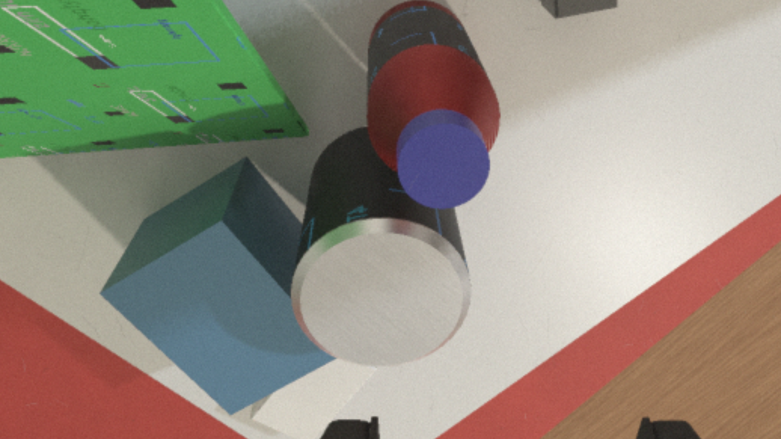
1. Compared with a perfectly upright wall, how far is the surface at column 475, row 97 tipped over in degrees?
24
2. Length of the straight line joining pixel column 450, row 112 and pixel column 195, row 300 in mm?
166
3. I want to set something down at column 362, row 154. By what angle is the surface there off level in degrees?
90
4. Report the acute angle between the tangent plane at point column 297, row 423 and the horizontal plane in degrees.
0
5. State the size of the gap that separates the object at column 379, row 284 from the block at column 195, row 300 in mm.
11
